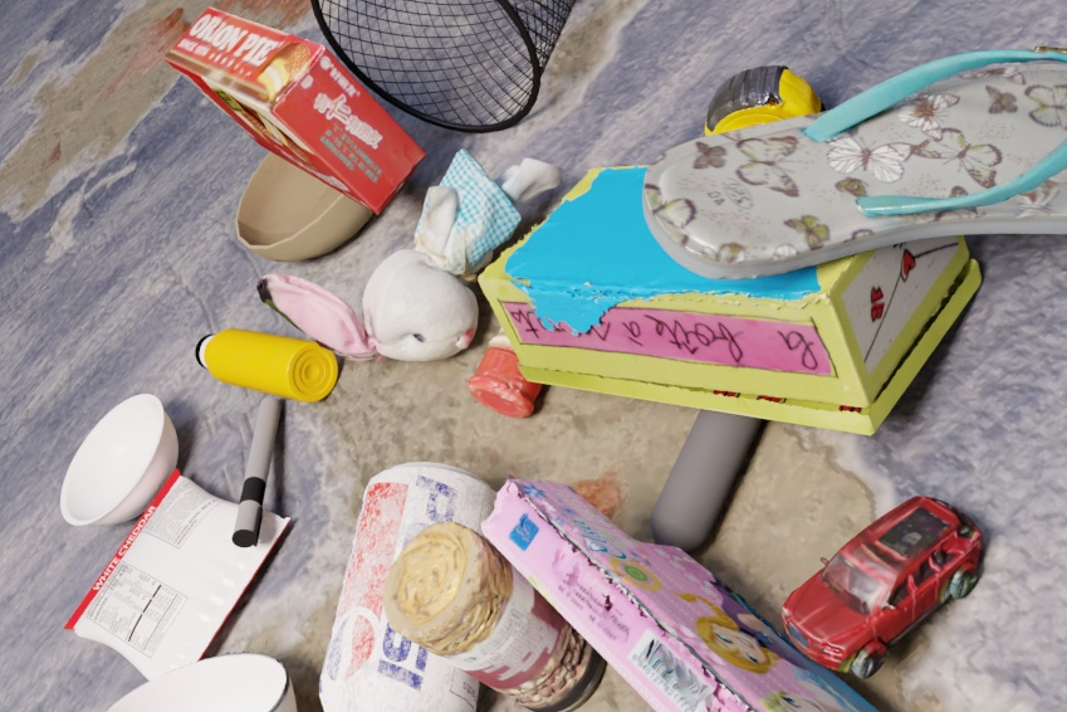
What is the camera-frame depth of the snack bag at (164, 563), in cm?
77.4
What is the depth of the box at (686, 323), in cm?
58.1
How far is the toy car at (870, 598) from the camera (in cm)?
46.5
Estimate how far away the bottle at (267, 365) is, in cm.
85.6
